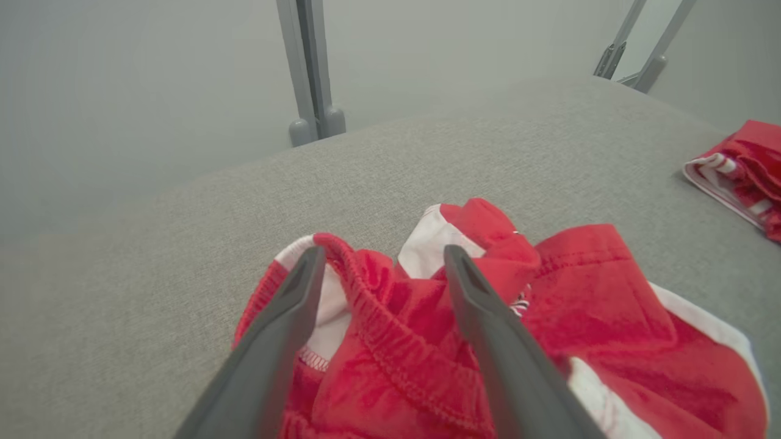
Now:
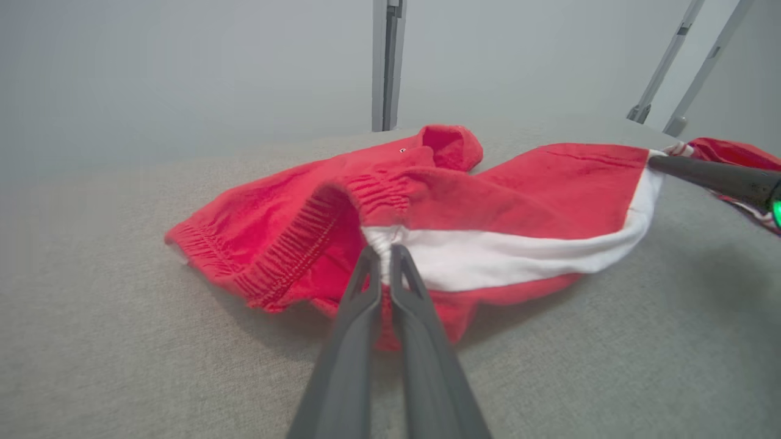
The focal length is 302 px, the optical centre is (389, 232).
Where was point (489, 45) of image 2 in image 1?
out of view
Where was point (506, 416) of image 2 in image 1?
out of view
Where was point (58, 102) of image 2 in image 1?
out of view
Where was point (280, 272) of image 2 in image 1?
out of view
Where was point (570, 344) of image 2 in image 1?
out of view
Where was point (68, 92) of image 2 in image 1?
out of view
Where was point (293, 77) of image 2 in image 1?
[147, 69]
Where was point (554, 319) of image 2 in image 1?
out of view
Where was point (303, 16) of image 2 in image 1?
out of view
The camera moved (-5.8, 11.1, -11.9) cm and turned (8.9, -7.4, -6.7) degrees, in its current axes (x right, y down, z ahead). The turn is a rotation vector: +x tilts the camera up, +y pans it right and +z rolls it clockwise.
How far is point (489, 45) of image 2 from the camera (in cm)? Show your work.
Same point in image 1: out of view, so can't triangulate
Estimated depth ≈ 69.1 cm
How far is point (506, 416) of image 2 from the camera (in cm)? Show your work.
Same point in image 1: out of view, so can't triangulate
Estimated depth ≈ 14.4 cm
